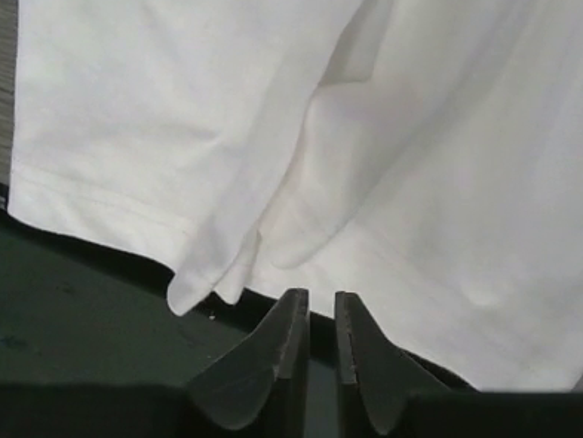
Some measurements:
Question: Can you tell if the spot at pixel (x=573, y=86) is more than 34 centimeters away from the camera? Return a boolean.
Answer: False

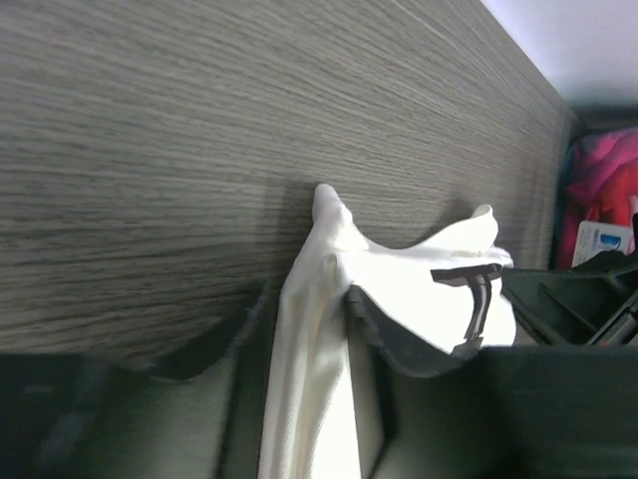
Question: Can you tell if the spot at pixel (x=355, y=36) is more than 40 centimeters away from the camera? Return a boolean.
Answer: False

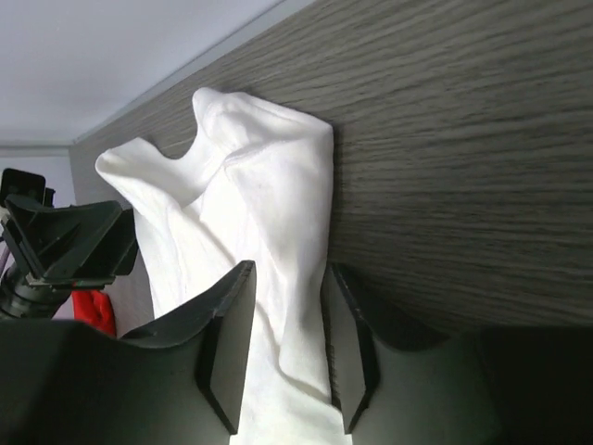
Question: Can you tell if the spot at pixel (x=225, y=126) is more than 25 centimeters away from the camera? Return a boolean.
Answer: False

